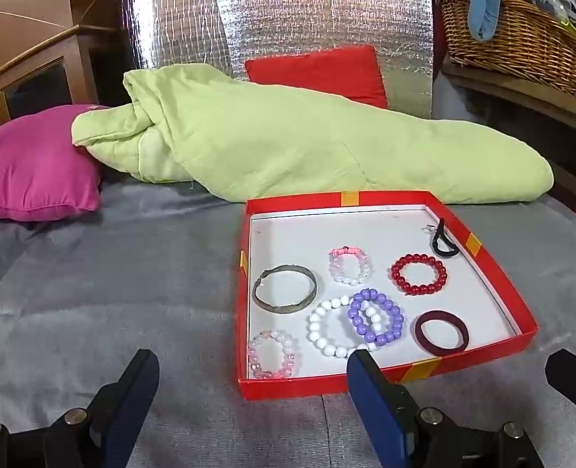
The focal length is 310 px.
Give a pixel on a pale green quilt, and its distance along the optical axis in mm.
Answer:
(301, 148), 441 mm

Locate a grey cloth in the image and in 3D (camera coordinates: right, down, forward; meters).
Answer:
[58,309], at (-0.268, 0.082, 0.285)

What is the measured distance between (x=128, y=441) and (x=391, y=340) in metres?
0.22

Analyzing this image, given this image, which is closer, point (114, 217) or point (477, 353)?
point (477, 353)

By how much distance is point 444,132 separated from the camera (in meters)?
0.48

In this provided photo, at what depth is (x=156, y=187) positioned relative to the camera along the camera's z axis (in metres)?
0.49

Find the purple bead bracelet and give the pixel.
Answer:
(375, 317)

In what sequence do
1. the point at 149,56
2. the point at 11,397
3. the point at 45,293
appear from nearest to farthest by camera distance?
the point at 11,397 → the point at 45,293 → the point at 149,56

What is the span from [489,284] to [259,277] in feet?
0.84

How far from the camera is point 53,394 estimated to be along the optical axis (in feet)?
0.63

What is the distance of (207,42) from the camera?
0.85 metres

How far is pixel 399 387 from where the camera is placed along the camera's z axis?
8.7 centimetres

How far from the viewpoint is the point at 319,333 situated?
0.25 m

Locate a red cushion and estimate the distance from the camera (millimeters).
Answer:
(316, 72), 867 millimeters

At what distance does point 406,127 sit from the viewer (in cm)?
46.3

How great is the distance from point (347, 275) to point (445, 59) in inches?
38.75

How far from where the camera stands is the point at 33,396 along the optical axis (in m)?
0.19

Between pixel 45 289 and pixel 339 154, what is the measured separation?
45.8 centimetres

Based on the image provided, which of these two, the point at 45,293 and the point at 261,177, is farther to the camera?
the point at 261,177

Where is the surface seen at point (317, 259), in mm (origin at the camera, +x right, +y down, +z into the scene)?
(33, 27, 343)

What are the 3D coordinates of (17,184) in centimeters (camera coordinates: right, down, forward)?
(-45.2, -10.5, 37.7)

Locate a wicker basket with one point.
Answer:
[513, 36]

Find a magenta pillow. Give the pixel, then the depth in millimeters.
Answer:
(17,178), 378 millimeters
